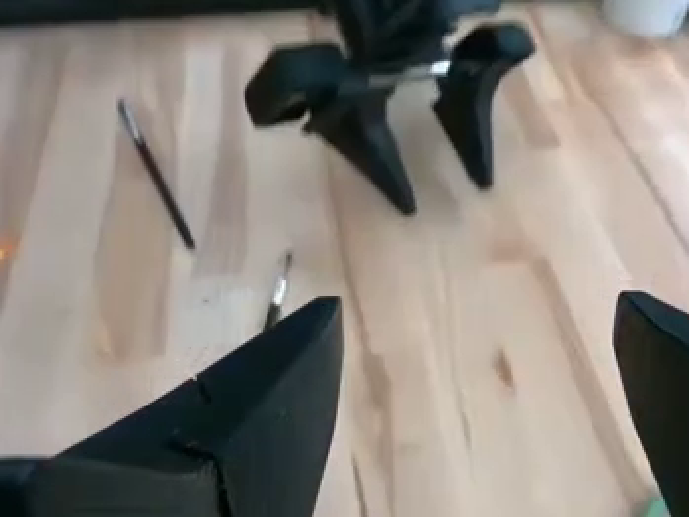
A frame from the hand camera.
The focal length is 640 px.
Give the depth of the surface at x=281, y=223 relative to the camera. 40.7 cm
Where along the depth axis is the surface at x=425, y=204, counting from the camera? 41.3 cm
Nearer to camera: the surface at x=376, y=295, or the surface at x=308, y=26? the surface at x=376, y=295
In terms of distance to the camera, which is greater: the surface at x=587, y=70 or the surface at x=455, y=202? the surface at x=587, y=70
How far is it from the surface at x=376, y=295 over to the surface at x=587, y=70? 28.6 cm
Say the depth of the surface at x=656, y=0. 50.6 cm
